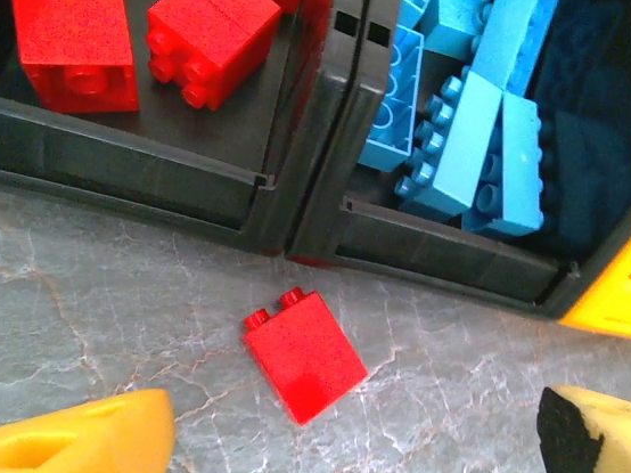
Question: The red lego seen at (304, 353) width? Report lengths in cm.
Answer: Around 3.1 cm across.

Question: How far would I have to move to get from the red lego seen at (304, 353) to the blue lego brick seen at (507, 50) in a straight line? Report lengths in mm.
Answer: It's about 161 mm.

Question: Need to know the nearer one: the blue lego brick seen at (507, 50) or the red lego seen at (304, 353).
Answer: The nearer one is the red lego.

